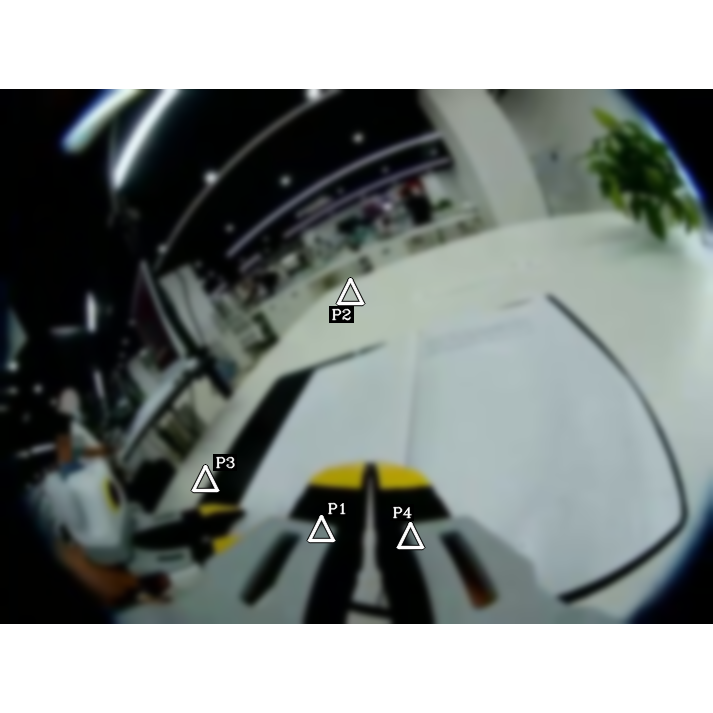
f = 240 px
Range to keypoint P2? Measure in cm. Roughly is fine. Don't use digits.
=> Eighty-three centimetres.
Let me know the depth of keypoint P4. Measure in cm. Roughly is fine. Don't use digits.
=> Five centimetres.
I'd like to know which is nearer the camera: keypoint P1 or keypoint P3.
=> Keypoint P1.
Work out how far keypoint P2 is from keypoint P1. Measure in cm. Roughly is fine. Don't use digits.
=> Eighty-three centimetres.
